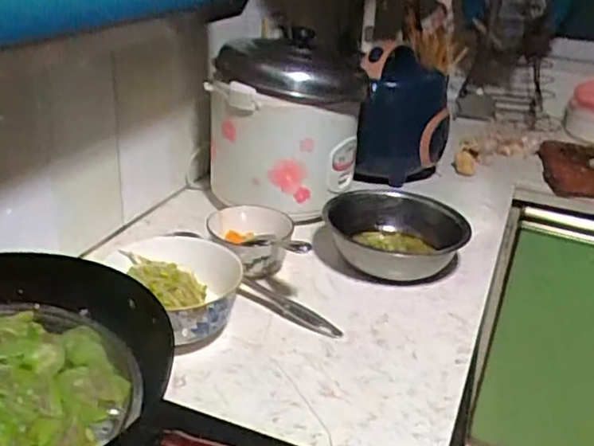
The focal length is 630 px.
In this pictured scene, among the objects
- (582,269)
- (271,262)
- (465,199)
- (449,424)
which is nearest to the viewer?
(449,424)

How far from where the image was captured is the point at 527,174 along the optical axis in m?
1.386

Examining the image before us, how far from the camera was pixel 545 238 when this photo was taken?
1.377 m

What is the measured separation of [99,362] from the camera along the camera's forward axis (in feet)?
1.906

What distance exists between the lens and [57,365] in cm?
56.9

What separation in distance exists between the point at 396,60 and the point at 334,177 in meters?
0.419

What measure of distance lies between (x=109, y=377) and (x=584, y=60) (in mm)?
1583

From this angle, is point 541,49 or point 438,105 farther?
point 541,49

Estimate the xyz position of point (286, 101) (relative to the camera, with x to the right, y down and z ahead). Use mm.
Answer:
(-17, -191, 998)

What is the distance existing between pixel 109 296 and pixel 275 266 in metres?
0.331

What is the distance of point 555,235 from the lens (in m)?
1.361

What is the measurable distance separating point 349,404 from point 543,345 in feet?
2.927

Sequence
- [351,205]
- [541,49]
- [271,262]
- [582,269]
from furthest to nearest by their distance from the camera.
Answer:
1. [541,49]
2. [582,269]
3. [351,205]
4. [271,262]

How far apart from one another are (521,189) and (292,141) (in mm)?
586

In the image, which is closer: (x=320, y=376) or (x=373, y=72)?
(x=320, y=376)

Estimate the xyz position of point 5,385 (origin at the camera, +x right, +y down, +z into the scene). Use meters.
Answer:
(-0.244, 0.136, 0.530)

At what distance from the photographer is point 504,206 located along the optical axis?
125.2 cm

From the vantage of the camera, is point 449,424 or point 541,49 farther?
point 541,49

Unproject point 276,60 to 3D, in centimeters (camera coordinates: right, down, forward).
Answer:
(-3.3, -26.0, 101.5)

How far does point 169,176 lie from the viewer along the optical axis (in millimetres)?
1167

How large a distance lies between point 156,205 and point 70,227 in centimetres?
22.4

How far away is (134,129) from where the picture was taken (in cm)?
110.6

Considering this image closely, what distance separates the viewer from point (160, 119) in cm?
110.3
